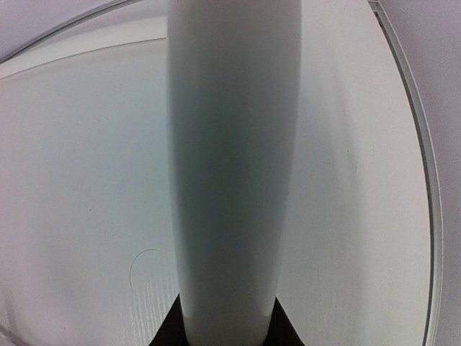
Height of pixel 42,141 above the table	0.000 metres
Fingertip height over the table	0.093 metres
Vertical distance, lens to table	0.193 metres
